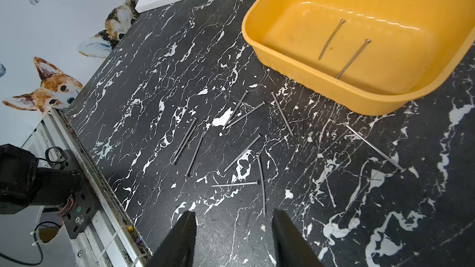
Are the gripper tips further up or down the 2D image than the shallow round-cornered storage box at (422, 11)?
The gripper tips are further down in the 2D image.

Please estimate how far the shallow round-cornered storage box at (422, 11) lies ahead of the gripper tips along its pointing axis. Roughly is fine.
0.20 meters or so.

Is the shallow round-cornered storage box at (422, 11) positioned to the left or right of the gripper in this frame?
Right, as far as I can tell.

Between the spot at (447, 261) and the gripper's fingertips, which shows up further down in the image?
The spot at (447, 261) is further down in the image.

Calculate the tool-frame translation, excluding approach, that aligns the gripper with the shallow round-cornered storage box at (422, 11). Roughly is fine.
Move 0.23 meters to the right and 0.10 meters up.

